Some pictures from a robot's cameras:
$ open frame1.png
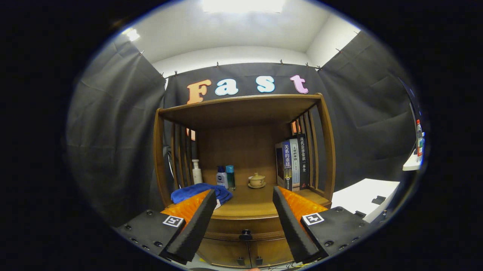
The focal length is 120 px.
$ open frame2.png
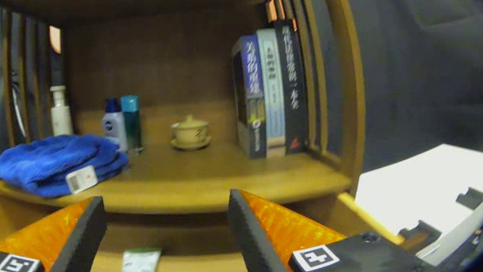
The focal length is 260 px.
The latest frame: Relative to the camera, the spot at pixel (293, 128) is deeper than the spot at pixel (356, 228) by 0.221 metres.
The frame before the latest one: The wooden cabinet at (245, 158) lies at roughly 0.687 metres from the camera.
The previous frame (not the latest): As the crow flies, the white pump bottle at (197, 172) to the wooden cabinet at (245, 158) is 0.279 metres.
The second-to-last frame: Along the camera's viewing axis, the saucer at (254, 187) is 0.579 metres out.
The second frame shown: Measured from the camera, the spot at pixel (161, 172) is 0.447 metres away.
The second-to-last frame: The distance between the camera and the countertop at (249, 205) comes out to 0.396 metres.
